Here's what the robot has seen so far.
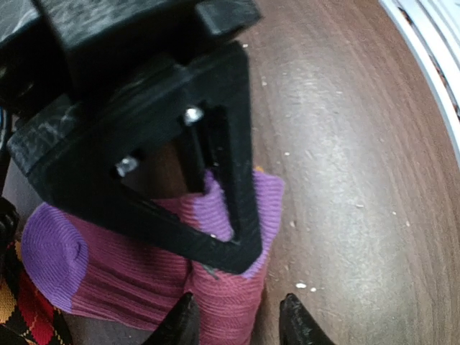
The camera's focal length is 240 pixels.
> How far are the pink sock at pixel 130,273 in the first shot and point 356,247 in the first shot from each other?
0.119 meters.
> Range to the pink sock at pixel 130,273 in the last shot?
0.112 meters.
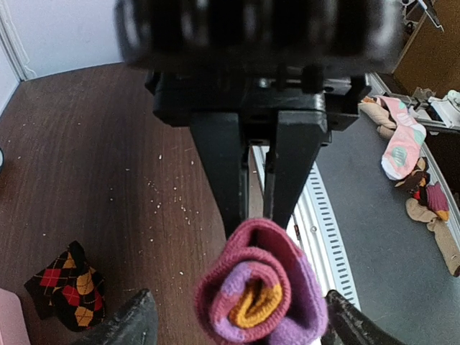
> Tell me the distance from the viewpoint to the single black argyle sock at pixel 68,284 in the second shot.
0.304 meters.
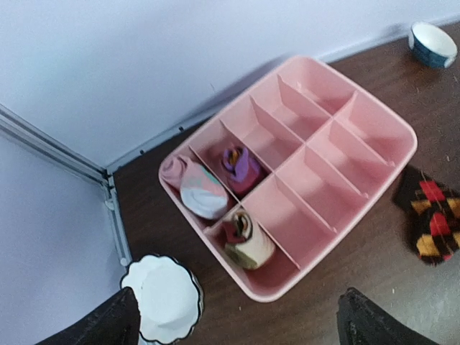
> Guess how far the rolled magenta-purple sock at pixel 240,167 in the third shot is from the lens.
0.292 meters.
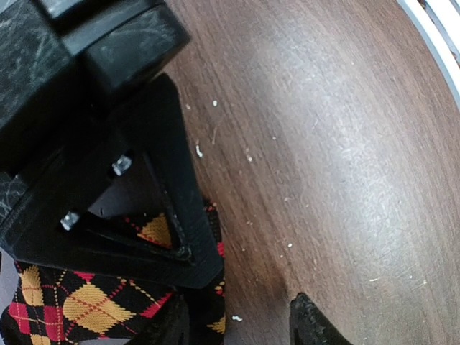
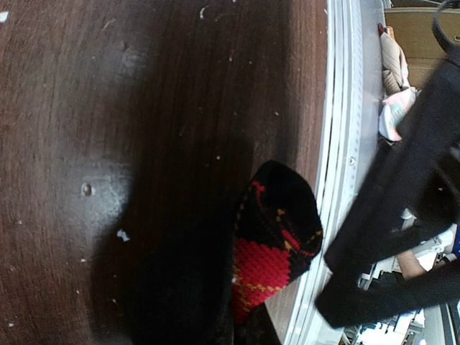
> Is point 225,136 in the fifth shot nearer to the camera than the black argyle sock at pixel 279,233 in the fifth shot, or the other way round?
The black argyle sock at pixel 279,233 in the fifth shot.
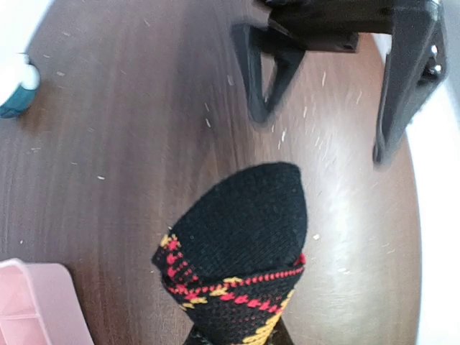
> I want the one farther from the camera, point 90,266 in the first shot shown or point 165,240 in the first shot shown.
Point 90,266 in the first shot shown.
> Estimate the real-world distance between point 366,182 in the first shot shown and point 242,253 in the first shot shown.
0.077 meters.
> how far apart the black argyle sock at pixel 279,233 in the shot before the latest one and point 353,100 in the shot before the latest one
0.231 meters.
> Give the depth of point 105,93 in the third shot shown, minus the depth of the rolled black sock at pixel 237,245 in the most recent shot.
0.273 meters.
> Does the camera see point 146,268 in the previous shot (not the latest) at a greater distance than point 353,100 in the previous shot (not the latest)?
Nope.
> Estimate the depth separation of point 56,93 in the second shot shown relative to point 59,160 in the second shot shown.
0.102 meters.
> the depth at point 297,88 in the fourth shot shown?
0.102 meters.
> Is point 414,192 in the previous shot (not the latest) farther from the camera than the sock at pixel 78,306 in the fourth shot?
Nope.
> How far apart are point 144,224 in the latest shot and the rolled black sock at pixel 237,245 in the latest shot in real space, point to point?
0.231 meters.
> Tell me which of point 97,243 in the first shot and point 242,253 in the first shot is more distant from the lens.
Point 97,243 in the first shot.
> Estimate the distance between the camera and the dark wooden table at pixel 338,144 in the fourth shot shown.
0.100 meters.
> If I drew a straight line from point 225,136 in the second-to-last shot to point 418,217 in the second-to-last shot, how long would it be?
0.114 meters.
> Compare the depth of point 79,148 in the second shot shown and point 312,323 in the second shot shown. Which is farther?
Point 79,148 in the second shot shown.
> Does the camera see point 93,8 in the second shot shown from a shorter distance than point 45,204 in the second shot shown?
Nope.
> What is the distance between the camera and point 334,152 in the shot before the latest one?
0.211 meters.
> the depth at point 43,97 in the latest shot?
0.307 meters.
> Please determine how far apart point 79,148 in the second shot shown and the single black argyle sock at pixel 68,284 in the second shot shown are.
0.279 meters.
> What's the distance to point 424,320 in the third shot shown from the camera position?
0.247 meters.
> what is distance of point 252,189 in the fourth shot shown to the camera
0.107 meters.
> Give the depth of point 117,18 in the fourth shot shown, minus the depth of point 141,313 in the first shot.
-0.075 meters.
